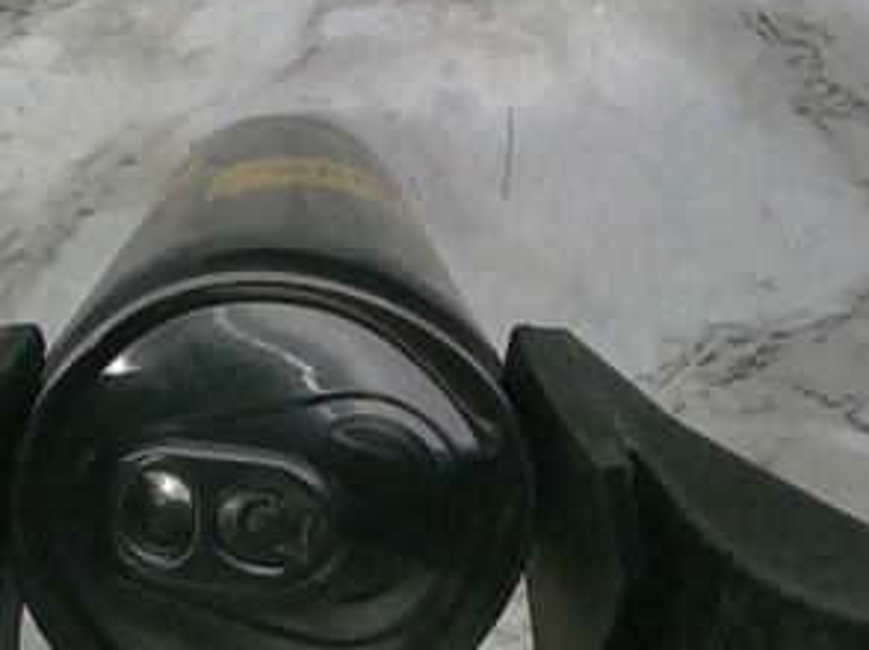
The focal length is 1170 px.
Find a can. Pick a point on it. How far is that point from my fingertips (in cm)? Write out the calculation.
Where the fingertips would meet: pixel (283, 349), depth: about 14.9 cm
Can: pixel (276, 497), depth: about 11.6 cm
Forward = object depth - fingertip depth = 11.6 - 14.9 = -3.3 cm
Right of the fingertips: about 0.1 cm
Down from the fingertips: about 1.1 cm
Distance = sqrt(forward^2 + right^2 + down^2) = sqrt((-3.3)^2 + 0.1^2 + 1.1^2) = 3.5 cm
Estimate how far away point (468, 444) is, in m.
0.120
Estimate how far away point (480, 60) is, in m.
0.265
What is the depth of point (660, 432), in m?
0.106
